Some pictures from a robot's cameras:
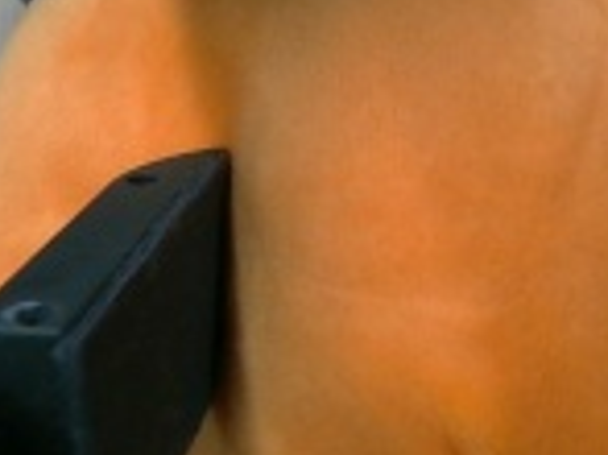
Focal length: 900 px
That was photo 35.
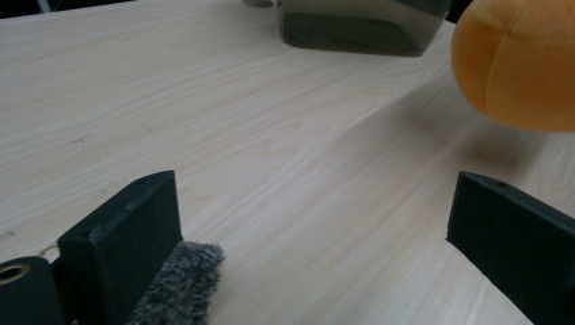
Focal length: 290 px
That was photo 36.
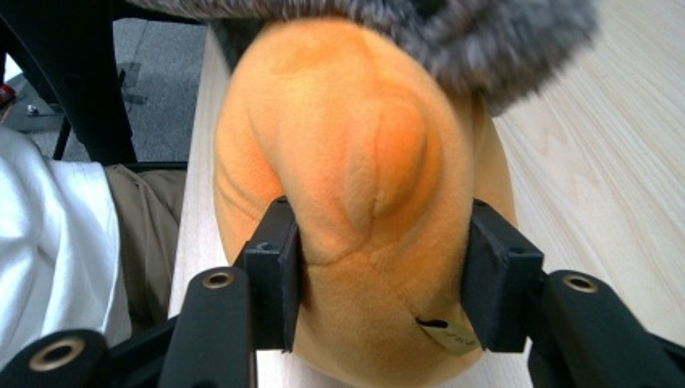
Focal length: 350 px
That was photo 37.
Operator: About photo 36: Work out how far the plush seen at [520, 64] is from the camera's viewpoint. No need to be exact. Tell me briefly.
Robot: From where the picture was taken, the plush seen at [520, 64] is about 176 millimetres away.
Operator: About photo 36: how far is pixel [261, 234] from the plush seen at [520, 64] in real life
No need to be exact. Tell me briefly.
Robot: As the crow flies, the plush seen at [520, 64] to pixel [261, 234] is 188 millimetres.
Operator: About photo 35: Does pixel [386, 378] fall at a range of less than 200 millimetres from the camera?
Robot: yes
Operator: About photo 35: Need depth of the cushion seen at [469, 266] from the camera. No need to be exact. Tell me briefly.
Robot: Measured from the camera, the cushion seen at [469, 266] is 89 millimetres away.
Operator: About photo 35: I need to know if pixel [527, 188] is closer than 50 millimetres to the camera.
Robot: no
